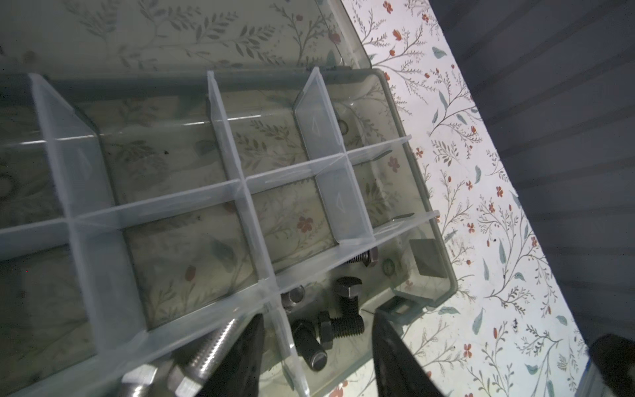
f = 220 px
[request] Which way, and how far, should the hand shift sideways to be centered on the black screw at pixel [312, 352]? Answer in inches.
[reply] left by 0.1
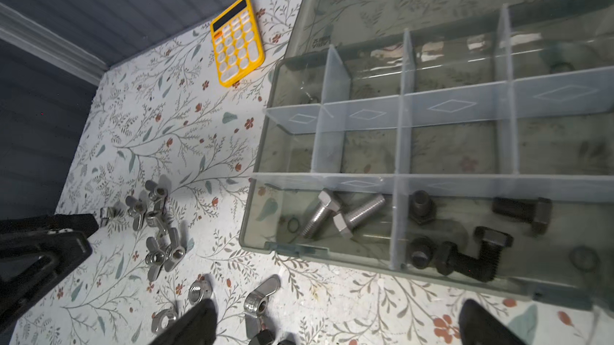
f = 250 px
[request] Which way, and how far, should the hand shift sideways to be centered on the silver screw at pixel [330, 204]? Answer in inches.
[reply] left by 0.2
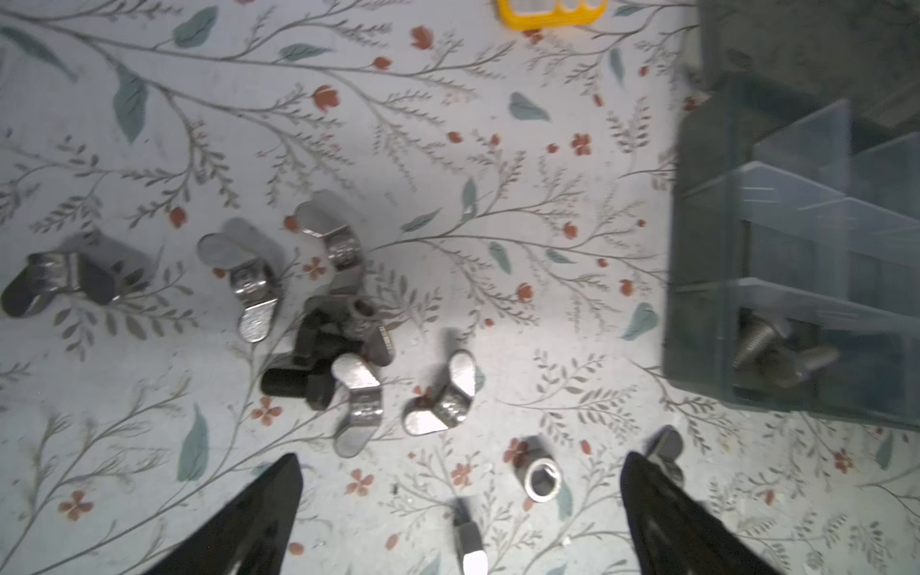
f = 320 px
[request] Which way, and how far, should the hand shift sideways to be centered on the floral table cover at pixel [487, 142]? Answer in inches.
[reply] right by 0.8
